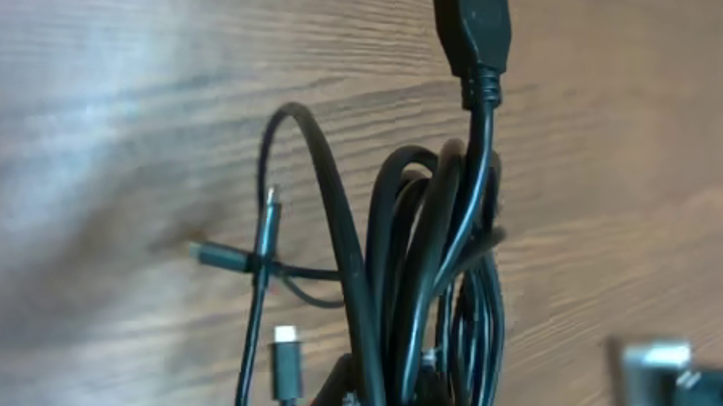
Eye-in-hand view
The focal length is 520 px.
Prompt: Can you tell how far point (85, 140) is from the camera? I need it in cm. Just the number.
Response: 24.7

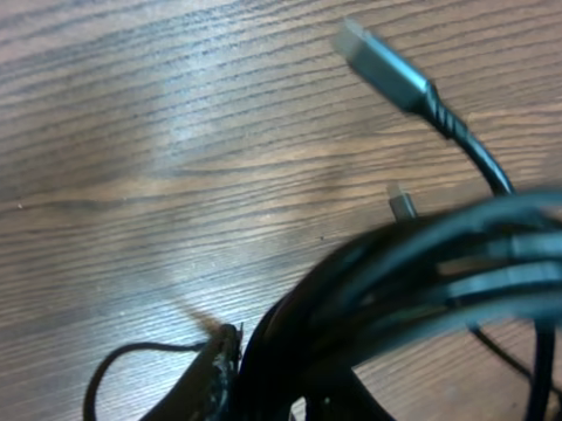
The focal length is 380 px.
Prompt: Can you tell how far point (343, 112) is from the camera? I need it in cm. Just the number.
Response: 26.0

